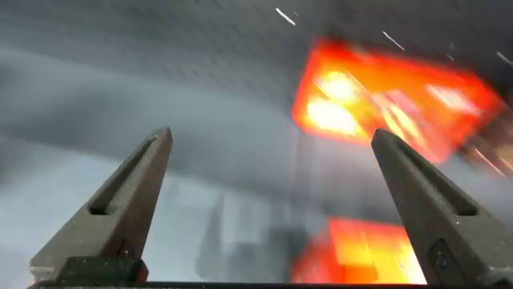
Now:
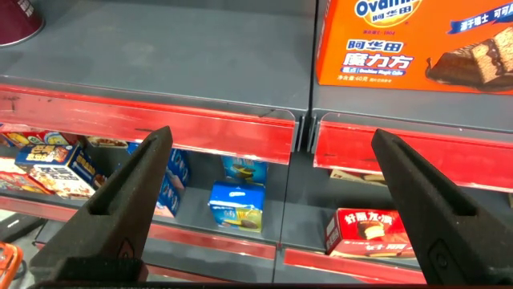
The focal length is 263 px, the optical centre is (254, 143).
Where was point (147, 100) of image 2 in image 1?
out of view
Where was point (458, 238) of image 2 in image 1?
on the gripper
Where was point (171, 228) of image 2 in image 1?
out of view
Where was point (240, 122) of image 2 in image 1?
out of view
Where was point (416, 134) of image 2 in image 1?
out of view
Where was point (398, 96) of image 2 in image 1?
out of view
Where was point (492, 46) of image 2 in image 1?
out of view
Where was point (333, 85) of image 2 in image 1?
out of view
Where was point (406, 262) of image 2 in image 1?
out of view
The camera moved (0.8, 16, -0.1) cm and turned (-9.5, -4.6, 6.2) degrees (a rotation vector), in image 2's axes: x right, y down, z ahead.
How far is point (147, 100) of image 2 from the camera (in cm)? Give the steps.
Same point in image 1: out of view, so can't triangulate
Depth by eye ≈ 23.2 cm
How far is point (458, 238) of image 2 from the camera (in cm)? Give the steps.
Same point in image 1: it moves with the camera, so can't triangulate
Depth by eye ≈ 7.0 cm
